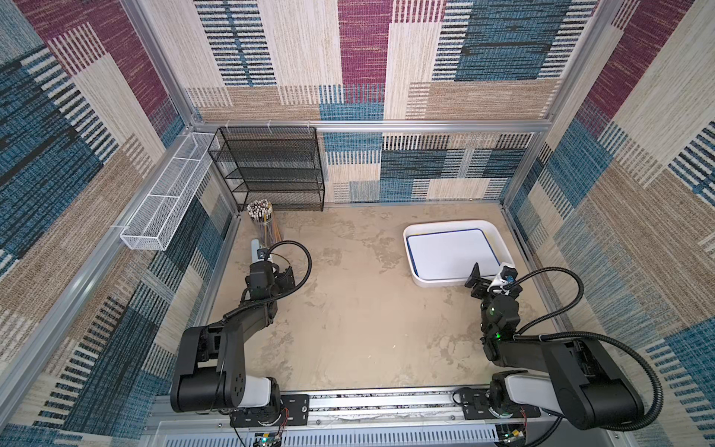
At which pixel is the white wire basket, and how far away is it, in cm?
(151, 227), 71.4 cm
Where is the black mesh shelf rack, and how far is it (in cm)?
(281, 166), 111.5 cm
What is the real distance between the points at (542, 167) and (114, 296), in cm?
134.0
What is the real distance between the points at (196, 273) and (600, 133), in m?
1.304
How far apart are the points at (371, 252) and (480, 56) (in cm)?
71.1
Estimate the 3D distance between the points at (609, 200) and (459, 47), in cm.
58.2
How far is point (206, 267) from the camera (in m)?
1.046
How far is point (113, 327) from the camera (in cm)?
65.0
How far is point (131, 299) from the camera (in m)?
0.706
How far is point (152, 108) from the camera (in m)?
0.791
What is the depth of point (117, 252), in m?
0.627
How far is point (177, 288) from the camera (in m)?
0.876
